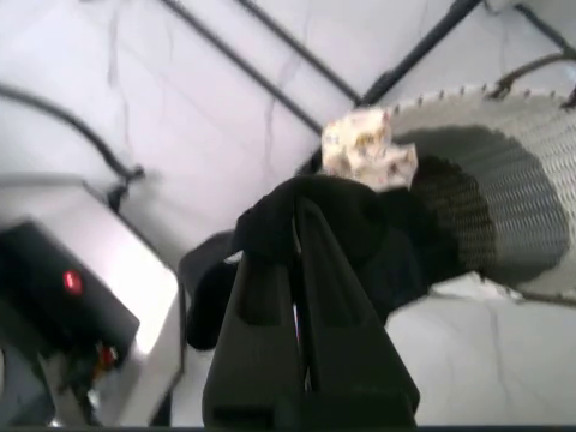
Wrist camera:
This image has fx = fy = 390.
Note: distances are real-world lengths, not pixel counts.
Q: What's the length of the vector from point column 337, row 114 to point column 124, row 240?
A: around 66.8 centimetres
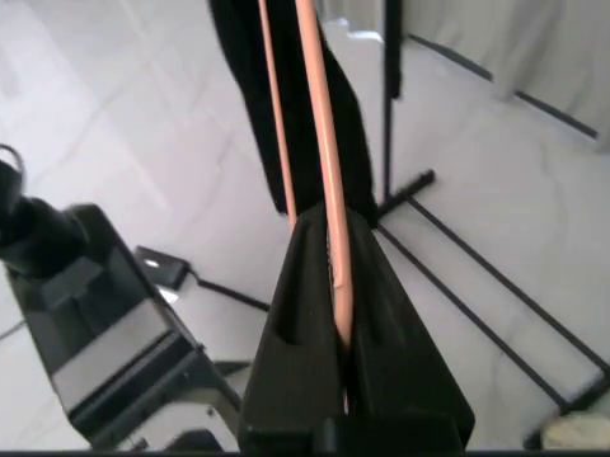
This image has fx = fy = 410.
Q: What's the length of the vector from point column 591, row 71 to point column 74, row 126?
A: around 203.5 centimetres
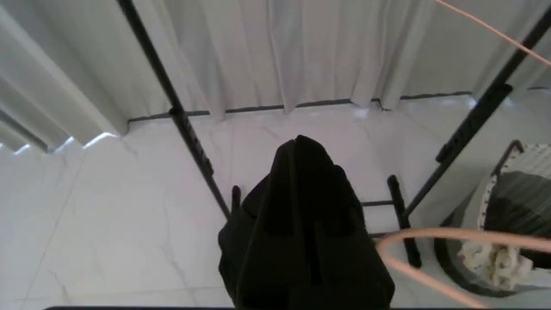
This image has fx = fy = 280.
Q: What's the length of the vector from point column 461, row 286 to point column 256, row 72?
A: around 126.0 centimetres
